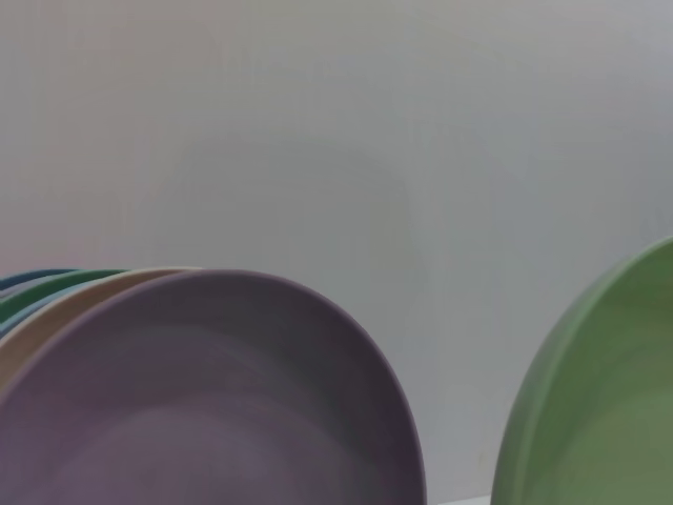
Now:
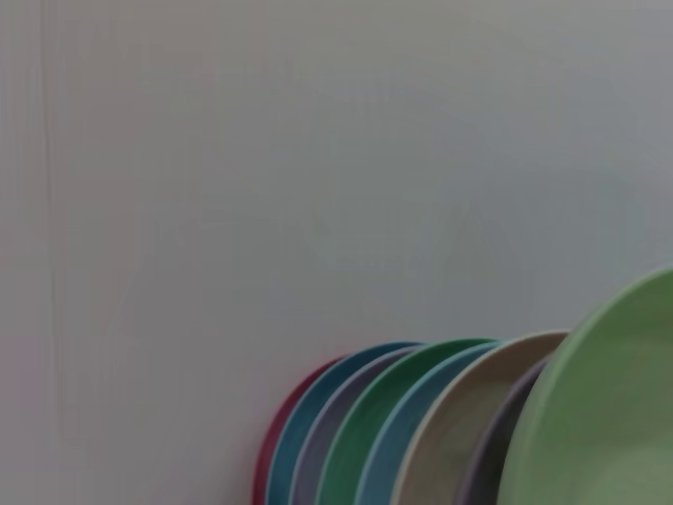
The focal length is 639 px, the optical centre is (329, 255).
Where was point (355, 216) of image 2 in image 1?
[67, 129]
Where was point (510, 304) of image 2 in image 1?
[220, 256]
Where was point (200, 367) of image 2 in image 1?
out of view
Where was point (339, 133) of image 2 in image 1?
[66, 33]
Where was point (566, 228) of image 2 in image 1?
[292, 193]
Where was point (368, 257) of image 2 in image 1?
[73, 177]
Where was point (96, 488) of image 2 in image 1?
out of view
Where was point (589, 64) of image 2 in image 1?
[348, 37]
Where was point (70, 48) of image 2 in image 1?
out of view
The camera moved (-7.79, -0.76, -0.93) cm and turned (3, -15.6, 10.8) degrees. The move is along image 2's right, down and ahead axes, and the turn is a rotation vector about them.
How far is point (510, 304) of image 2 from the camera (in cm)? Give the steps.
Match in image 1: (220, 256)
Lens distortion: small
With the camera's turn undone = (220, 256) rotated by (-3, 15.6, -10.8) degrees = (400, 293)
Shift in x = 400 - 510 = -110 px
Pixels from centre = 400 - 329 = 71 px
Depth = (focal length * move right - pixels from centre * move ahead) / shift = (639 * (-7.79) - 71 * (-0.93)) / (-110) = (-4977.81 - (-66.03)) / (-110) = -4911.78 / (-110) = 44.7 cm
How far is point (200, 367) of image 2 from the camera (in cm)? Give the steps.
Match in image 1: out of view, so can't triangulate
Depth by eye: about 41.5 cm
